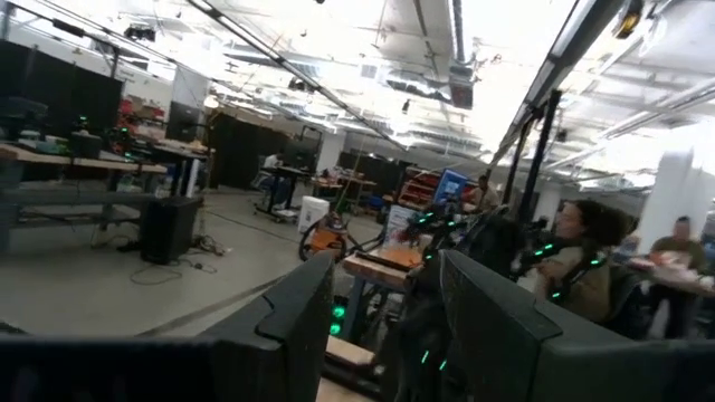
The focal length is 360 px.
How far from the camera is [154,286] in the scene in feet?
9.587

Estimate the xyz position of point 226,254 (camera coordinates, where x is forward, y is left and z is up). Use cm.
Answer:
(413.0, 152.8, -57.3)

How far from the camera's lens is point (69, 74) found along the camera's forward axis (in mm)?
3493

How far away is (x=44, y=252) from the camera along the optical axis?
9.903 feet

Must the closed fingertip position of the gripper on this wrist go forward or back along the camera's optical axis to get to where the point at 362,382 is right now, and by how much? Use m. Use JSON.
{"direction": "forward", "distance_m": 0.654}

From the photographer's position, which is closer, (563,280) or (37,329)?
(563,280)

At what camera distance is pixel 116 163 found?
3086 millimetres

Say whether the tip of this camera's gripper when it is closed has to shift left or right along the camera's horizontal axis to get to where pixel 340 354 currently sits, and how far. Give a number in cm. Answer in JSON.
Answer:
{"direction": "left", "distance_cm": 5.6}

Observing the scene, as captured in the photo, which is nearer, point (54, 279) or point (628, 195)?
point (54, 279)

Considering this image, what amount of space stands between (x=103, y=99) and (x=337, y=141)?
3.219 meters

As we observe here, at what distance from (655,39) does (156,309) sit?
4647mm

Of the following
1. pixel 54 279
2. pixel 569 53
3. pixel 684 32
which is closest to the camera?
pixel 569 53

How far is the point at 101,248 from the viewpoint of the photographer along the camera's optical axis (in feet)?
11.215

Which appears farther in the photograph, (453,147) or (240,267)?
(453,147)

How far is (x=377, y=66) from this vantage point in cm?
549.5

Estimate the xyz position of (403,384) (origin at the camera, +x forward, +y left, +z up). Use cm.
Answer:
(46.0, -5.6, -23.1)

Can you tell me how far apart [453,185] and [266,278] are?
2.072 m

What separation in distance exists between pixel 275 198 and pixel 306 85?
191.6cm

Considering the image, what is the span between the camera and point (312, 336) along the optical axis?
0.074 meters

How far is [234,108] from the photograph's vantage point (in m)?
5.971

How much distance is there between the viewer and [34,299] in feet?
7.663

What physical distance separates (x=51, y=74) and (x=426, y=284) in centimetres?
443.4

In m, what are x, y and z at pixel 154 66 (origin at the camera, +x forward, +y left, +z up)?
(5.166, 2.958, 1.986)

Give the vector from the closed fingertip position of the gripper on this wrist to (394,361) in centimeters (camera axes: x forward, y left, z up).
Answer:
(36.0, -3.6, -18.6)

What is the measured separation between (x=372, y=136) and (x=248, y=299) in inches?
138.72

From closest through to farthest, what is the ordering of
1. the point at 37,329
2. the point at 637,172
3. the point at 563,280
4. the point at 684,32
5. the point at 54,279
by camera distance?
1. the point at 563,280
2. the point at 37,329
3. the point at 54,279
4. the point at 684,32
5. the point at 637,172

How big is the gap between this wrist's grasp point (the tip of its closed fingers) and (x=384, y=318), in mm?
2675
